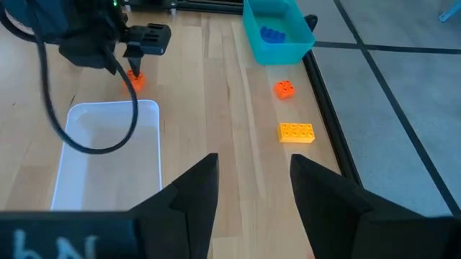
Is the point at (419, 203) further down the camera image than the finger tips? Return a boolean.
true
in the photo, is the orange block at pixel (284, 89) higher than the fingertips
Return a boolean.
true
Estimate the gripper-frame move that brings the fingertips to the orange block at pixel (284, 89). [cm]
right: 10cm; down: 4cm; forward: 39cm
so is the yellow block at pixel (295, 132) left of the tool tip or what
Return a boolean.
false
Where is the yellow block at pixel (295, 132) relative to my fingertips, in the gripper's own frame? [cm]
right: 11cm; down: 10cm; forward: 31cm
